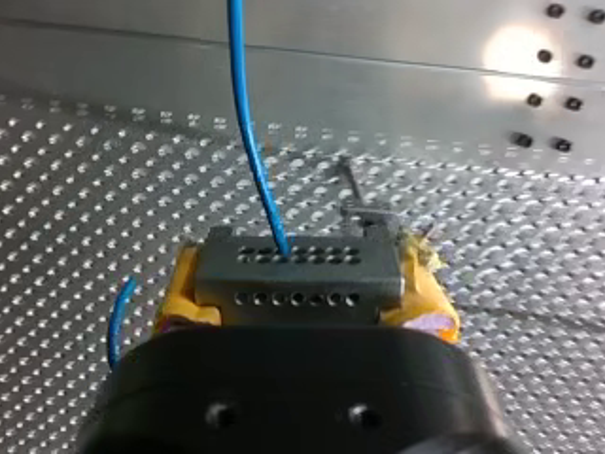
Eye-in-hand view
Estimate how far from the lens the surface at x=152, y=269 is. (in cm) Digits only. 46.5
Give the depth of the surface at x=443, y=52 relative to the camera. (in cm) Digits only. 41.1
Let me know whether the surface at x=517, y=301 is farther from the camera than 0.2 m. Yes.
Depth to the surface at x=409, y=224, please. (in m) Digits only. 0.456
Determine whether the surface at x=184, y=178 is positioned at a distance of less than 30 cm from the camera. No.
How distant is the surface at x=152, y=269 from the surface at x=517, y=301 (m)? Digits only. 0.306
